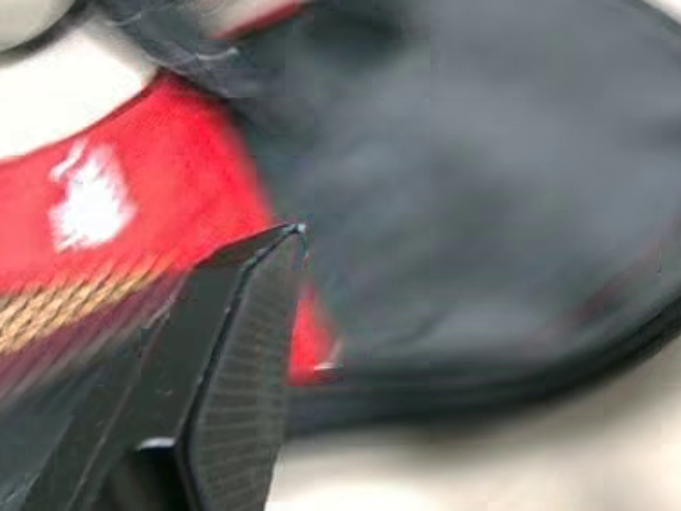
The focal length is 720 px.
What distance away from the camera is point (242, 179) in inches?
8.62

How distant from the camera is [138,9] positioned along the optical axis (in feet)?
0.74

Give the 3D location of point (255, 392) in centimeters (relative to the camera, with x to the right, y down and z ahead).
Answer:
(-0.9, 1.5, 8.1)

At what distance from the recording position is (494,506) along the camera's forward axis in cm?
17.0

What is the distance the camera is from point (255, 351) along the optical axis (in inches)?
3.18

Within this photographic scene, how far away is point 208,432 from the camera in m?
0.07

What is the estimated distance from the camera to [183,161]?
8.91 inches

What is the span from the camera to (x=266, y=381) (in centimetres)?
8.5

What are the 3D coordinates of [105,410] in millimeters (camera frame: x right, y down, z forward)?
(-20, 13, 66)

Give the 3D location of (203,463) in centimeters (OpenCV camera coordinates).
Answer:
(-1.2, 1.8, 6.7)

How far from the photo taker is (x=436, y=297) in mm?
182

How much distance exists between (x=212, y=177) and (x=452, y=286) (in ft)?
0.28

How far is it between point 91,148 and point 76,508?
196 mm

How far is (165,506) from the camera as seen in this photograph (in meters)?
0.07

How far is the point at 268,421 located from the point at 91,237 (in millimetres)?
154

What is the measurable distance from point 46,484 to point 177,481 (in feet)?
0.03
